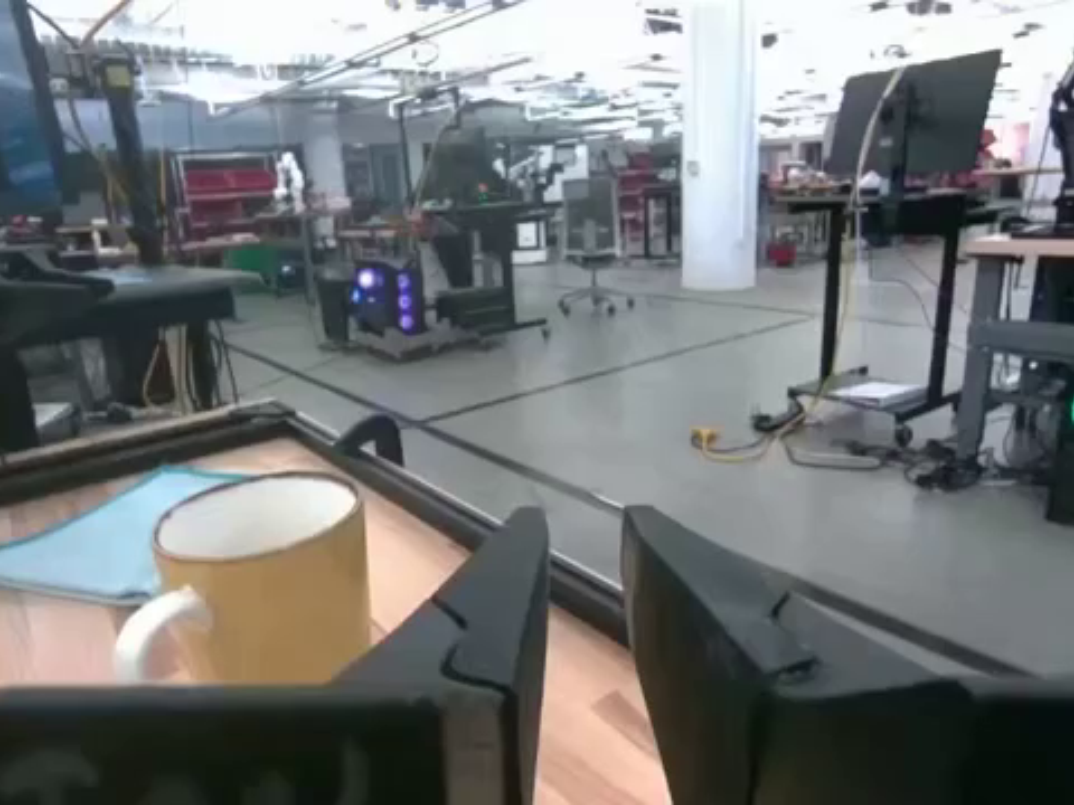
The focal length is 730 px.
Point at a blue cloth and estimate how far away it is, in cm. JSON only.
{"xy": [86, 560], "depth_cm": 53.6}
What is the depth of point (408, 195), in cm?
534.7
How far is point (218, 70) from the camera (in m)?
5.018
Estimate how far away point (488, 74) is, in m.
5.447
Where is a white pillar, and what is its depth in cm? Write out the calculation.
Location: (705, 197)
Endpoints: (682, 144), (756, 145)
Size in pixels = sqrt((756 - 682)**2 + (145 - 144)**2) = 74 px
Physical size ~ 50.4 cm
Distance from the camera = focal length * physical size / size in pixels = 730 * 50.4 / 74 = 497.2 cm
